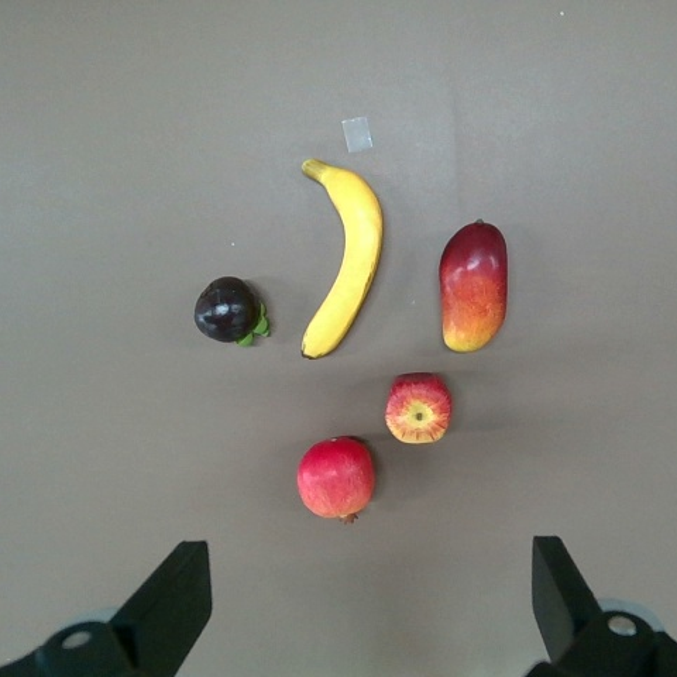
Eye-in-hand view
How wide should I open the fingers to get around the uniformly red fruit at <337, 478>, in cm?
7.5cm

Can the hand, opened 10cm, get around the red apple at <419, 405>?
yes

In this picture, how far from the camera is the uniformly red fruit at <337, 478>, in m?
0.525m

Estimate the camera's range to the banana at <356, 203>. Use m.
0.506m

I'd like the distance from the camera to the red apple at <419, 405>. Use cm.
51.0cm

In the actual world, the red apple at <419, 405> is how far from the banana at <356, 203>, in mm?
196mm

